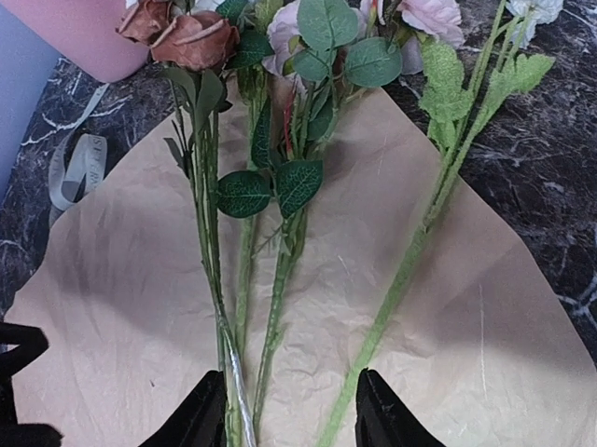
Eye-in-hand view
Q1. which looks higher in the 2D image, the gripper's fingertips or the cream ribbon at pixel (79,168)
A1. The cream ribbon at pixel (79,168).

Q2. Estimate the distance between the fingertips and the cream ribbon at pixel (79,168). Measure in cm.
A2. 32.4 cm.

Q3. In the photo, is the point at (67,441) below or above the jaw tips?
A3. Below.

